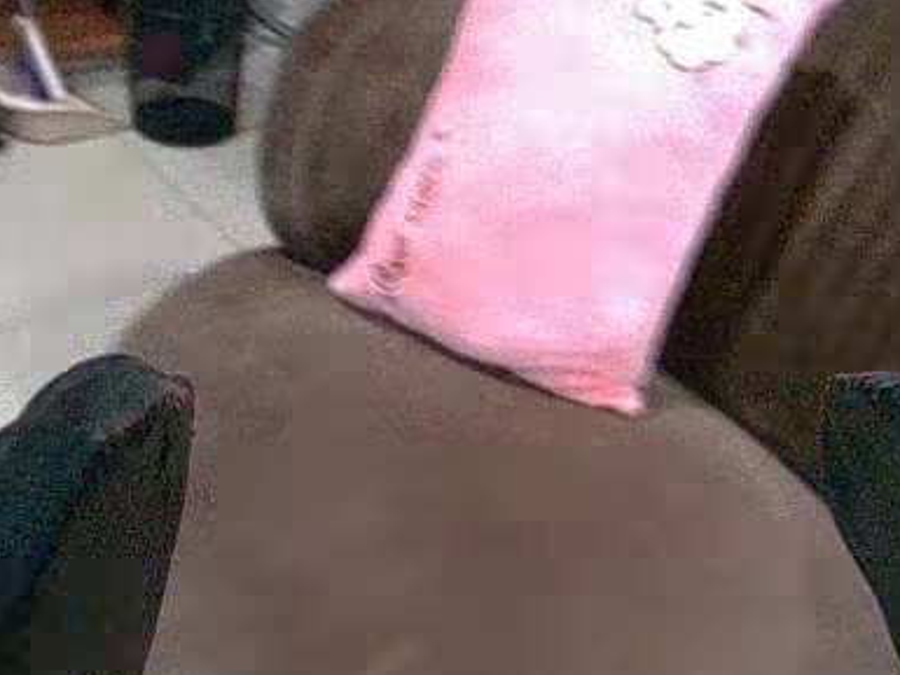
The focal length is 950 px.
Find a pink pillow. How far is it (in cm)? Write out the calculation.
Location: (632, 31)
Edges: (443, 72), (724, 187)
Span in pixels = sqrt((724 - 443)**2 + (187 - 72)**2) = 304 px
Physical span ~ 23.4 cm
Distance from the camera = focal length * physical span / span in pixels = 950 * 23.4 / 304 = 73.1 cm
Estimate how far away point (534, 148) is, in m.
0.696
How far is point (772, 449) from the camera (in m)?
0.782
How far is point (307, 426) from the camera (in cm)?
68.3
